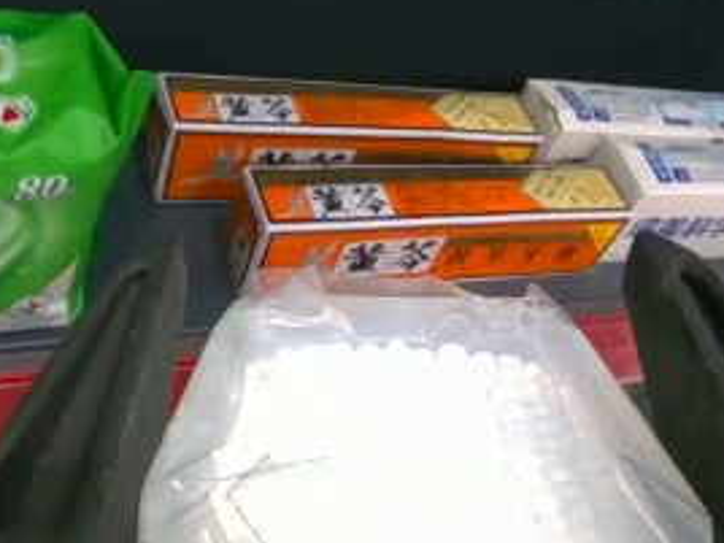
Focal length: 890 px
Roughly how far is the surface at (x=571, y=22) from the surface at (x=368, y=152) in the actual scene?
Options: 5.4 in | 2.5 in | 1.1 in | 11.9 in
11.9 in
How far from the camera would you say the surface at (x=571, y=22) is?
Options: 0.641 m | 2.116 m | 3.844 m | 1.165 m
0.641 m
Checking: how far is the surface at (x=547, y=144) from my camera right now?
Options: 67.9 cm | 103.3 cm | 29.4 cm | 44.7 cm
44.7 cm
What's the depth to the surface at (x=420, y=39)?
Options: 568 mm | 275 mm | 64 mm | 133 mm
568 mm
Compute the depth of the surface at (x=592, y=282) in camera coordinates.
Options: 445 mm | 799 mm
445 mm
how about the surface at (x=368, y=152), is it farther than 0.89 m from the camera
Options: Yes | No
No
